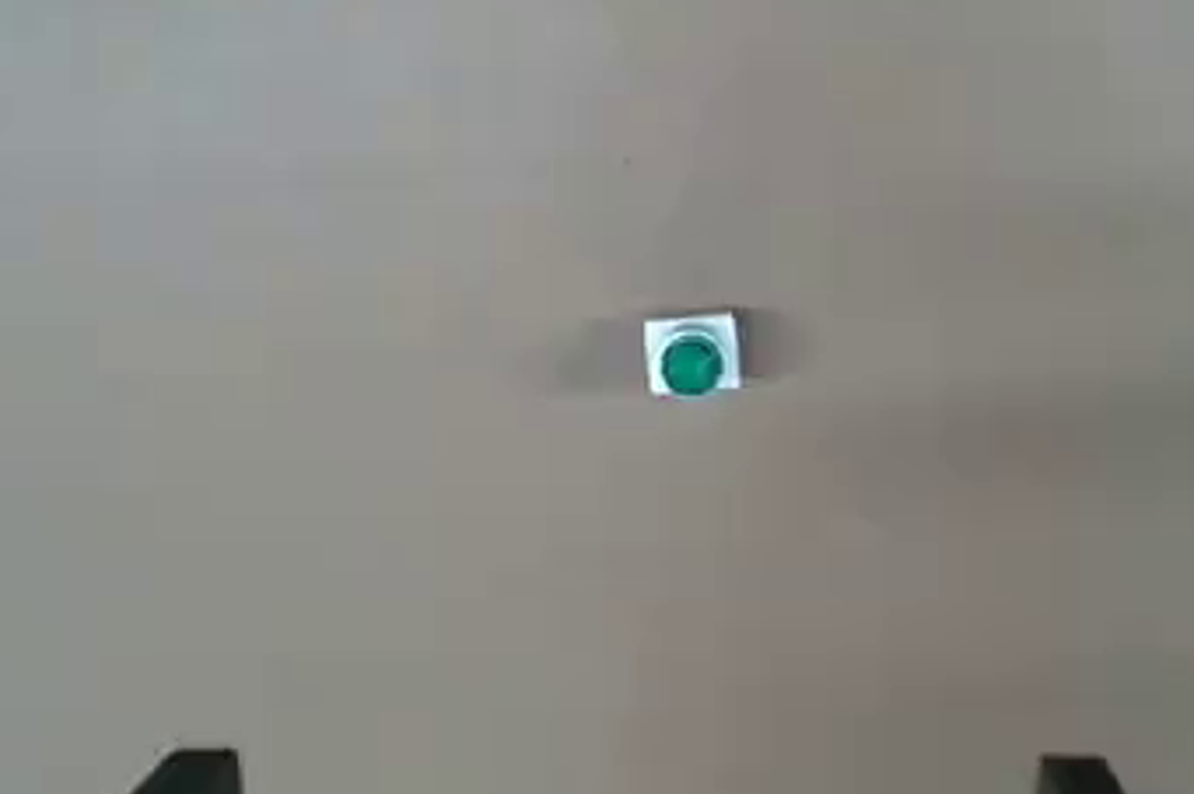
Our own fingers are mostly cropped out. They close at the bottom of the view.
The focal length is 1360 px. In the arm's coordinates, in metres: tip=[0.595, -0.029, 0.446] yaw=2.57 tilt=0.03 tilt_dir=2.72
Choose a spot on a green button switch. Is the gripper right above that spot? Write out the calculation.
Green button switch: at (691, 355)
Spot straight below the gripper: (691, 346)
Offset right in the image ≈ 0.000 m
Offset up in the image ≈ -0.004 m
Image right, in the arm's axes = (cos(yaw), sin(yaw)) = (cos(2.57), sin(2.57)) = (-0.841, 0.541)
Image up, in the arm's axes = (-sin(yaw), cos(yaw)) = (-0.541, -0.841)
Move = offset right × image right + offset up × image up = 0.000 × (-0.841, 0.541) + (-0.004) × (-0.541, -0.841) = (0.002, 0.003) m
Target = tip + move = (0.595, -0.029) + (0.002, 0.003) = (0.597, -0.026) m
Distance to move = √(0.002² + 0.003²) = 0.004 m
Lined up (within 0.02 m)? 0.004 < 0.02, so yes
